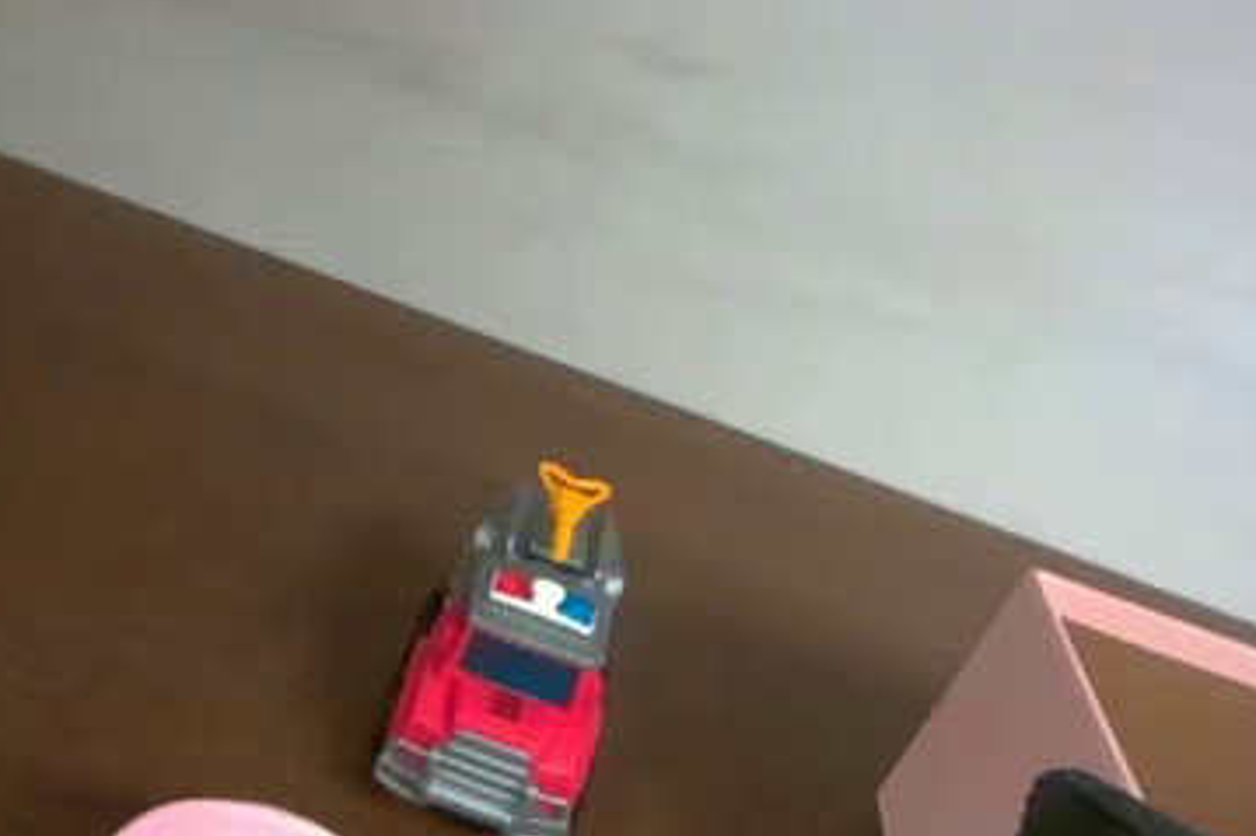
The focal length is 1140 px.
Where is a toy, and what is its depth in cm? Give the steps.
Location: (502, 694)
Edge pixels: (464, 817), (577, 479)
Apparent span = √((577 - 464)² + (817 - 479)²) = 356 px
Real span ≈ 10.7 cm
Depth = focal length · real span / apparent span = 1140 · 10.7 / 356 = 34.3 cm
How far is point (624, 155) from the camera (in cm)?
58.4
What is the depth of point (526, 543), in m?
0.33
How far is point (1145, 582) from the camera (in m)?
0.63
